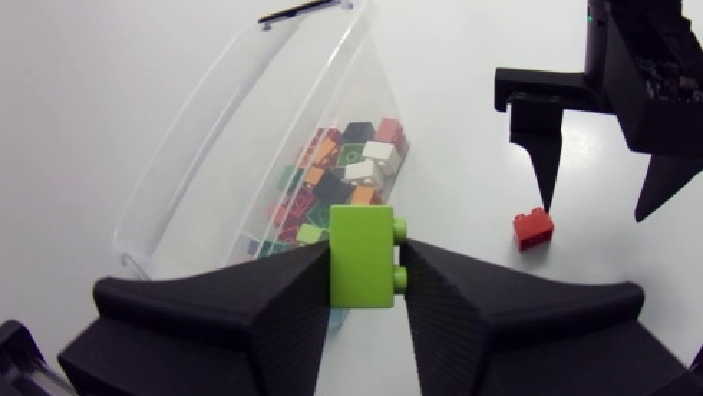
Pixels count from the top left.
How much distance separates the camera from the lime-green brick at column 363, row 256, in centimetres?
9.5
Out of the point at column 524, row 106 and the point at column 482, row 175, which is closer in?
point at column 524, row 106
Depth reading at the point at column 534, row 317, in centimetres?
4.1
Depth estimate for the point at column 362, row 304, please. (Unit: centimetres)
9.3
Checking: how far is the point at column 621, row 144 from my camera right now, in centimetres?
23.7
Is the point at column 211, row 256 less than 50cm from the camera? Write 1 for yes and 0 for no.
1
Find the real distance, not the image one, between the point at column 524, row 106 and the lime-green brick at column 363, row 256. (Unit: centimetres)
12.5
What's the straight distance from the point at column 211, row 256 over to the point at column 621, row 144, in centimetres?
43.6
